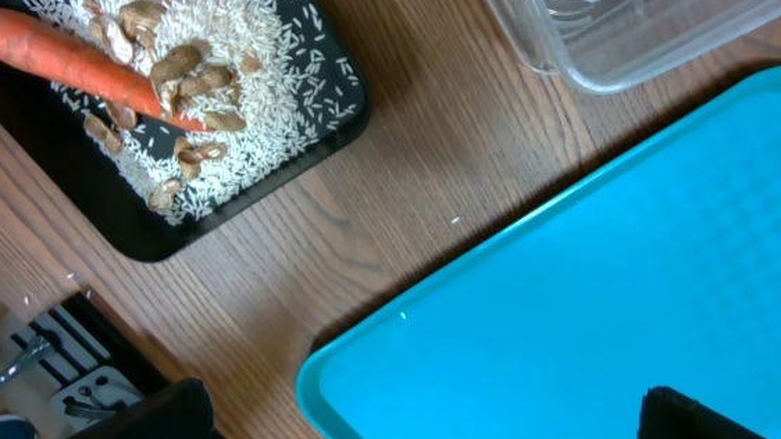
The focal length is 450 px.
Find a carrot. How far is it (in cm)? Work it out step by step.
Location: (28, 43)
Endpoints: (62, 83), (82, 41)
Apparent size = √((82 − 62)² + (83 − 41)²) = 47 px
Physical size ≈ 2.6 cm
Distance from the camera = focal length × physical size / apparent size = 450 × 2.6 / 47 = 24.9 cm
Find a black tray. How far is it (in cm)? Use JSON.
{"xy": [18, 97], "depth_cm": 27.3}
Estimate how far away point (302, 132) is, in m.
0.28
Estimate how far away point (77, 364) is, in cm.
32.9
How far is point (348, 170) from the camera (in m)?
0.29
